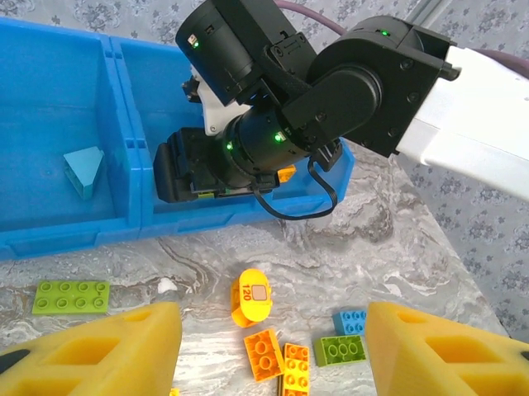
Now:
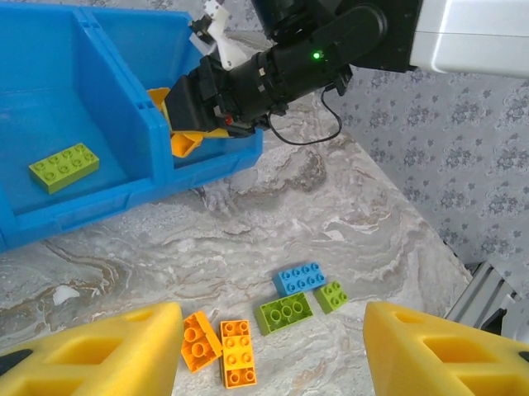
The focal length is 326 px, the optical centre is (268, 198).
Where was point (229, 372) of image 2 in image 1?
[287, 391]
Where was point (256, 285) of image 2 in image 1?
[317, 318]
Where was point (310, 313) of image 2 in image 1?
[363, 357]
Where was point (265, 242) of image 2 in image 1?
[330, 280]
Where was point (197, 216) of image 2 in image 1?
[277, 244]
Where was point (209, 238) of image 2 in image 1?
[284, 266]
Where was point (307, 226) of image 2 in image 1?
[369, 275]
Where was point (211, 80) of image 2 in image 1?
moved
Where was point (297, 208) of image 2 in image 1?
[363, 256]
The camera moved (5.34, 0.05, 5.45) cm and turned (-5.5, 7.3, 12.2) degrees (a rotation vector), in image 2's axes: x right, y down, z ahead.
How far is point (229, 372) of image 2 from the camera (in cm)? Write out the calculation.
Match in image 1: (287, 391)
Lens distortion: small
With the camera's turn undone = (287, 391) rotated by (5.5, -7.3, -12.2) degrees = (281, 346)
Parallax in x = 281 - 229 = 52 px
Pixels from centre = 281 - 268 = 13 px
Depth = (focal length · move right - pixels from centre · move ahead) / parallax = (326 · 5.34 - 13 · 5.45) / 52 = (1740.84 - 70.85) / 52 = 1669.99 / 52 = 32.1 cm
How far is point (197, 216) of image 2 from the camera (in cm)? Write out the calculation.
Match in image 1: (277, 244)
Lens distortion: small
With the camera's turn undone = (277, 244) rotated by (5.5, -7.3, -12.2) degrees = (242, 214)
Parallax in x = 242 - 197 = 45 px
Pixels from centre = 242 - 268 = -26 px
Depth = (focal length · move right - pixels from centre · move ahead) / parallax = (326 · 5.34 - (-26) · 5.45) / 45 = (1740.84 - (-141.7)) / 45 = 1882.54 / 45 = 41.8 cm
